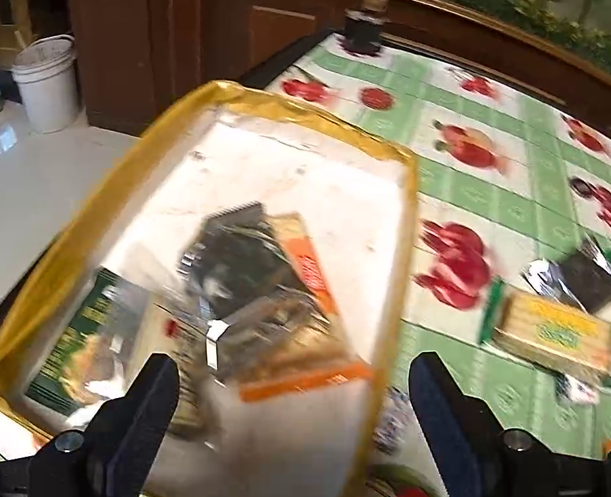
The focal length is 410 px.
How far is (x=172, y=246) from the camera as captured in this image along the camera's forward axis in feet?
0.85

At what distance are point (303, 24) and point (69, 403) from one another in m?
1.31

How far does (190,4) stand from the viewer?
3.870 feet

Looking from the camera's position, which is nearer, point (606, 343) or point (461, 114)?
point (606, 343)

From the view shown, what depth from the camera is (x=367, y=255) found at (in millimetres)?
285

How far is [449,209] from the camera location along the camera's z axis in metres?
0.34

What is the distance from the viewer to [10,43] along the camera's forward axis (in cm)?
144.6

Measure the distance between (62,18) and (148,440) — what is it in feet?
6.89

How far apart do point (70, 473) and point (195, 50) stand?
1.53 metres

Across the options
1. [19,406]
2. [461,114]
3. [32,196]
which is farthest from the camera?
[32,196]

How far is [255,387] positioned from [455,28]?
122.0 centimetres

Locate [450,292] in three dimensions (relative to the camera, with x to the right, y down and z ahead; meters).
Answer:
(0.103, 0.031, 0.276)

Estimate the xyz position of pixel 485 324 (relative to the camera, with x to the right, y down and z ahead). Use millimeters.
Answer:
(126, 53, 261)

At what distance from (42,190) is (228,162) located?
1392 mm

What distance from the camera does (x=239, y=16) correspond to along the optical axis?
1.23 metres

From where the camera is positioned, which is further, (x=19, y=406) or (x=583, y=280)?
(x=583, y=280)

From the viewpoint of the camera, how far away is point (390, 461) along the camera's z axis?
19.4 centimetres

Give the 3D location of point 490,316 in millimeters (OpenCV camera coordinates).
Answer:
(132, 48, 266)

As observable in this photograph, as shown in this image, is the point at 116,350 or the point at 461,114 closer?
the point at 116,350

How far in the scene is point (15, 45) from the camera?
4.743 feet

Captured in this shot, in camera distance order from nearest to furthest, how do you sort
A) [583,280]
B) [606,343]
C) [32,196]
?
[606,343]
[583,280]
[32,196]

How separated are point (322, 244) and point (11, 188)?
1586mm

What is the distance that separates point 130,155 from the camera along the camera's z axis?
0.24 metres
